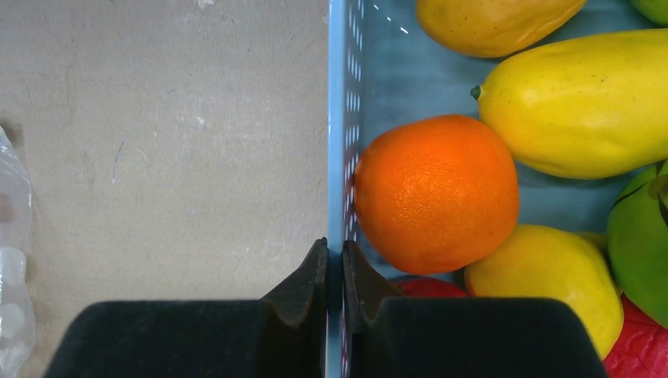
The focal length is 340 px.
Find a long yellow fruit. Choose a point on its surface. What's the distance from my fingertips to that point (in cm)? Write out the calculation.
Where the fingertips would meet: at (335, 254), depth ~ 14.8 cm
Long yellow fruit: at (571, 98), depth ~ 13.0 cm
Forward = object depth - fingertip depth = 13.0 - 14.8 = -1.8 cm
Right of the fingertips ~ 9.1 cm
Down from the fingertips ~ -6.3 cm
Distance = sqrt(forward**2 + right**2 + down**2) = sqrt((-1.8)**2 + 9.1**2 + (-6.3)**2) = 11.2 cm
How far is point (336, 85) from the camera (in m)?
0.119
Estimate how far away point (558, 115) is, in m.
0.133
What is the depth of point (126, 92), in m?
0.210
